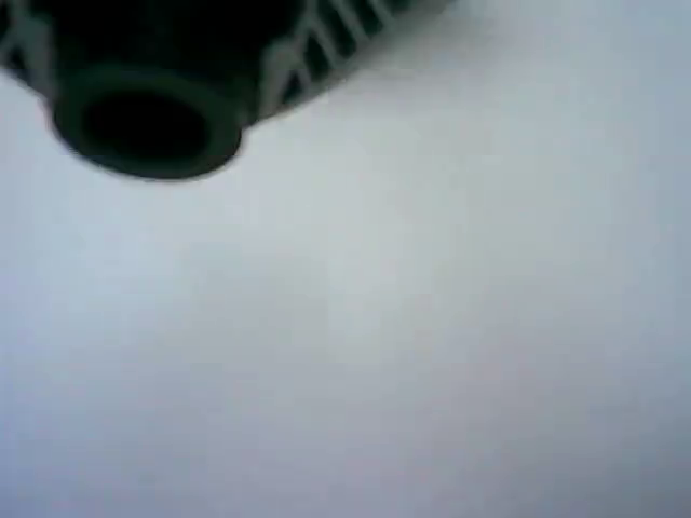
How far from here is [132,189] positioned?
18.2 centimetres

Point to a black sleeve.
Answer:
(145,123)

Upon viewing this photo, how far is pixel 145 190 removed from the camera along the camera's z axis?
7.15 inches
